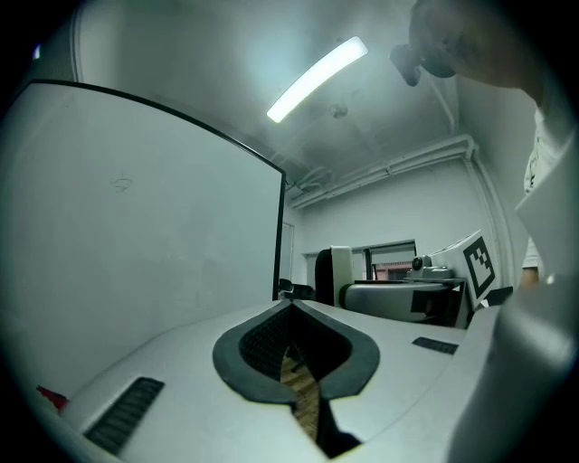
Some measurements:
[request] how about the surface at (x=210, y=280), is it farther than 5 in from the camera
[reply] yes
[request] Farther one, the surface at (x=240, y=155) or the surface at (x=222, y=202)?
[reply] the surface at (x=240, y=155)
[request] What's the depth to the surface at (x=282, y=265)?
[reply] 108.8 in
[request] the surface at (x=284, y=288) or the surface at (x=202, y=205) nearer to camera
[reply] the surface at (x=202, y=205)
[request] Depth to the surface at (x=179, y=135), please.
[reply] 10.4 in
